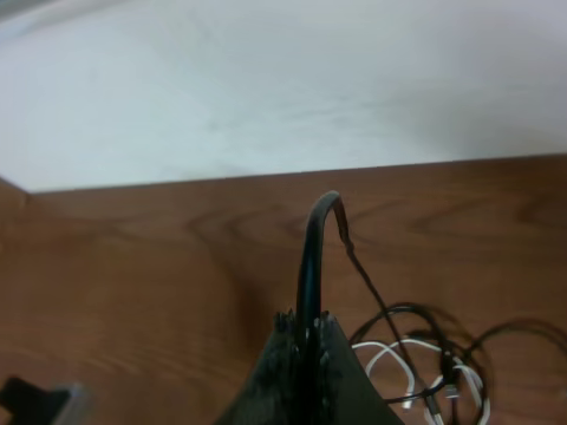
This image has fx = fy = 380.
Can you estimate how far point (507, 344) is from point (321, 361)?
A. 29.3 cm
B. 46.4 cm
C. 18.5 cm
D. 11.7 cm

B. 46.4 cm

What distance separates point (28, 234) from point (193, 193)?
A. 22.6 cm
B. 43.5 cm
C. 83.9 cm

B. 43.5 cm

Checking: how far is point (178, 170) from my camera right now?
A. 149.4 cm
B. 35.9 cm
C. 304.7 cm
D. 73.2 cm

D. 73.2 cm

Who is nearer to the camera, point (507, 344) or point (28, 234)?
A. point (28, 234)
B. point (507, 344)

B. point (507, 344)

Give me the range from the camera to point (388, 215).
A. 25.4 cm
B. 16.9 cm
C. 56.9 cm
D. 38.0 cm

C. 56.9 cm

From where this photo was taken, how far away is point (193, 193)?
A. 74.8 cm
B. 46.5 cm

A. 74.8 cm

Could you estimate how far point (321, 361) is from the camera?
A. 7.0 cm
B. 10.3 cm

A. 7.0 cm

